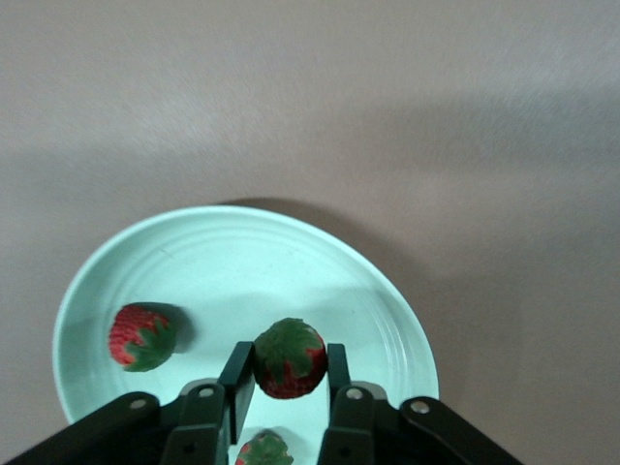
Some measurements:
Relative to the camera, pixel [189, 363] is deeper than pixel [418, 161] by 4.1 cm.
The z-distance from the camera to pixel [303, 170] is 18.3 cm.
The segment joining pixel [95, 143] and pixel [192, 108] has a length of 5.6 cm.
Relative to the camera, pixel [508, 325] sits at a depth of 19.2 cm.
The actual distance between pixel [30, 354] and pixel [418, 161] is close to 25.7 cm.
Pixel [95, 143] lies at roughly 19.1 cm from the camera.
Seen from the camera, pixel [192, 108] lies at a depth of 18.1 cm.
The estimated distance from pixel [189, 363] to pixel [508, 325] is 17.6 cm.
